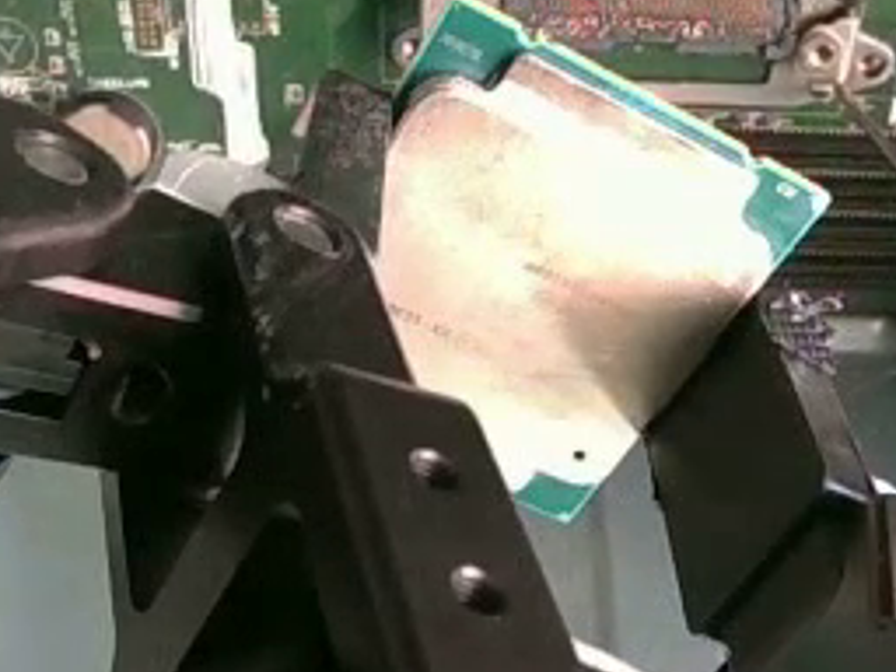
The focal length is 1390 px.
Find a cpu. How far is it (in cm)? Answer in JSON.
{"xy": [547, 264], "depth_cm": 14.4}
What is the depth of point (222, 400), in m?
0.113
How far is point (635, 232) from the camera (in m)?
0.142
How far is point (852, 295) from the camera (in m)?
0.319
